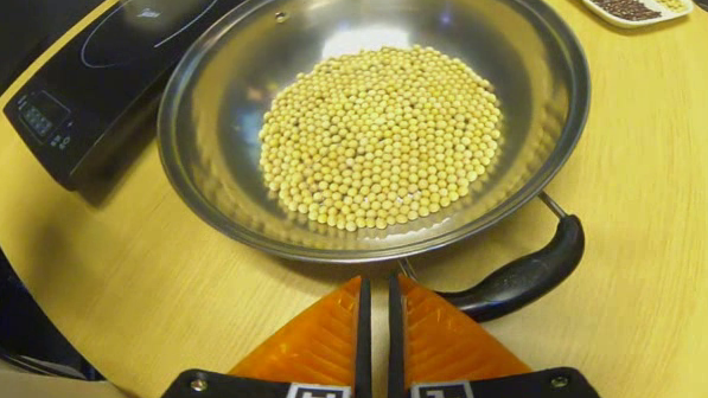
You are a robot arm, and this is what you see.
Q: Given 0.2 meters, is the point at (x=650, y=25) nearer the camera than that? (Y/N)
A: N
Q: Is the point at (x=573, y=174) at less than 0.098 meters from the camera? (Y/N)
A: N
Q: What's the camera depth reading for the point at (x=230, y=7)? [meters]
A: 0.320 meters.
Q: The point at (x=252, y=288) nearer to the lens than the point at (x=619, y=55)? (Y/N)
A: Y
